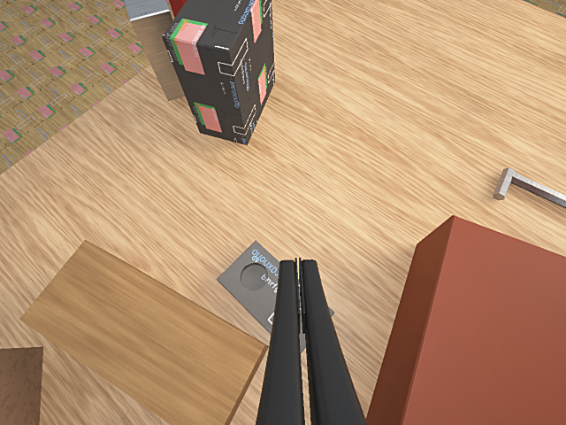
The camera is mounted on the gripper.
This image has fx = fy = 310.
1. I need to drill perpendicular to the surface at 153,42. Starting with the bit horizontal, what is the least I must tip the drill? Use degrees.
About 0°.
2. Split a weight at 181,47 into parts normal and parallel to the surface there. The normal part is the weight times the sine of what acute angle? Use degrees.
About 0°.
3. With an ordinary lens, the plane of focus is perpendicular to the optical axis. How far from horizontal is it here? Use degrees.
About 24°.
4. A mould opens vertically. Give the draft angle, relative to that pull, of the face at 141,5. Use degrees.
About 90°.
